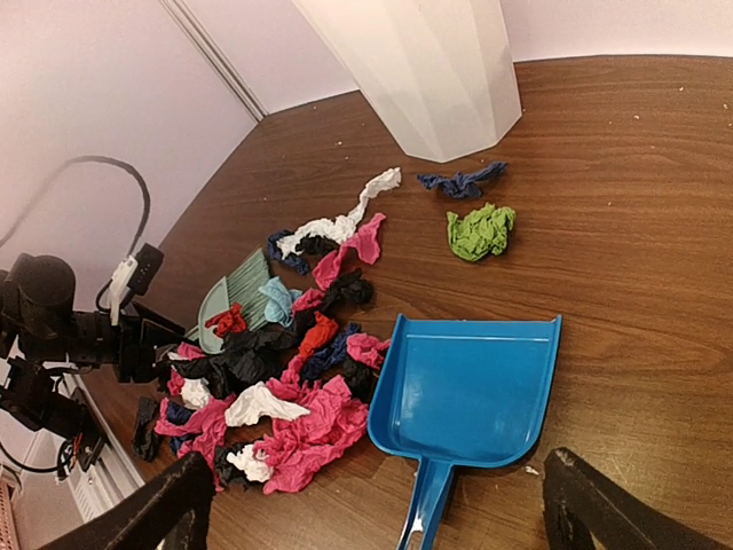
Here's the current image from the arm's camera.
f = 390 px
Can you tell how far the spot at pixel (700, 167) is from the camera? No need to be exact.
10 inches, roughly.
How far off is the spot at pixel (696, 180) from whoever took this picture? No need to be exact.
Close to 10 inches.
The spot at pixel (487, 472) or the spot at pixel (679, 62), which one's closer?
The spot at pixel (487, 472), it seems.
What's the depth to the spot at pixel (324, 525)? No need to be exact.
9 inches or so.
